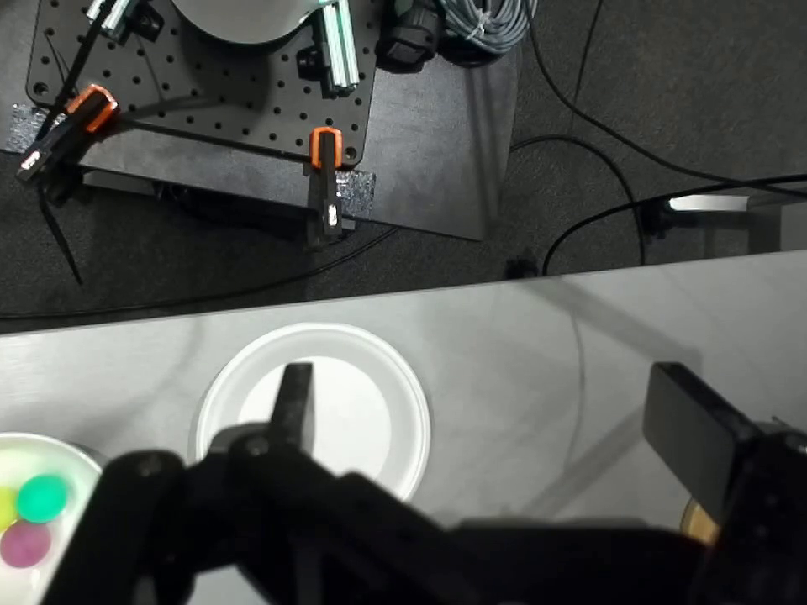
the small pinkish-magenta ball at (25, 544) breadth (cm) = 3.9
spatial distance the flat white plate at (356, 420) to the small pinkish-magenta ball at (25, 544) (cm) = 30.3
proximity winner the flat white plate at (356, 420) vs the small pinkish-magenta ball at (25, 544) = small pinkish-magenta ball
